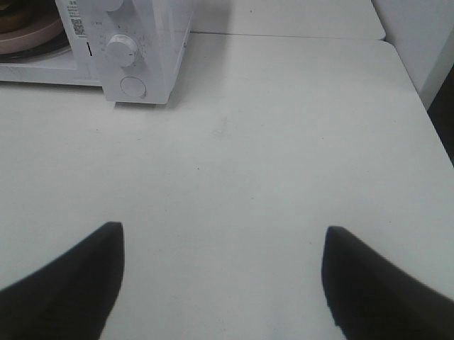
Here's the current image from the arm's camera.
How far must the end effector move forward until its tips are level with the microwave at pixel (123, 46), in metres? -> Around 0.361 m forward.
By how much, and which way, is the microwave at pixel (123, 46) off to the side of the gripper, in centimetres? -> 12.0 cm to the left.
